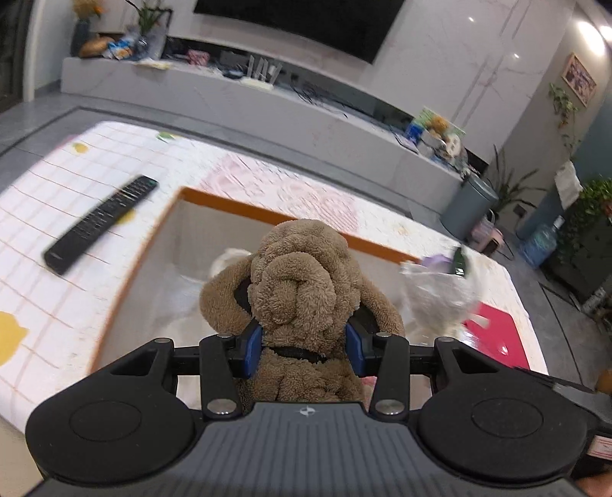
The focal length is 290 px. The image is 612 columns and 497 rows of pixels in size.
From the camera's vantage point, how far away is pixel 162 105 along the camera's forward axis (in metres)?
1.455

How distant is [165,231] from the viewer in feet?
0.733

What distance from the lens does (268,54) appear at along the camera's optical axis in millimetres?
1445

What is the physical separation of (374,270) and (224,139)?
1440mm

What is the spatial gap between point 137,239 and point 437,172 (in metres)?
1.777

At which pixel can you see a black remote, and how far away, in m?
(101, 224), 0.289 m

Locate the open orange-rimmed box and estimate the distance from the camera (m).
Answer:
(237, 207), 0.259 m

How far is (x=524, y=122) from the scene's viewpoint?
4.847ft

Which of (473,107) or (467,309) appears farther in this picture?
(473,107)

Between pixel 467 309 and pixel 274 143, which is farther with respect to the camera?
pixel 274 143

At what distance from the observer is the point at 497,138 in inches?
63.74

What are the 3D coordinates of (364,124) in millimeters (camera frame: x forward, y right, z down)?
(1595, 353, -813)

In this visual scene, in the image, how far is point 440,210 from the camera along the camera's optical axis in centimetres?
181.3

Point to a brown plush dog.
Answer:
(302, 291)

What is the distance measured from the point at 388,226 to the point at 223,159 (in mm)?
359

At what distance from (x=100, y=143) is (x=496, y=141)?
226.9 centimetres

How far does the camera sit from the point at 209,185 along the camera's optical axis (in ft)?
1.451

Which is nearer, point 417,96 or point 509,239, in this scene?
point 417,96

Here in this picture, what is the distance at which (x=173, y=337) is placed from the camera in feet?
0.830

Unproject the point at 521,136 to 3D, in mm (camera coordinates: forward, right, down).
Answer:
(1553, 1626, -914)
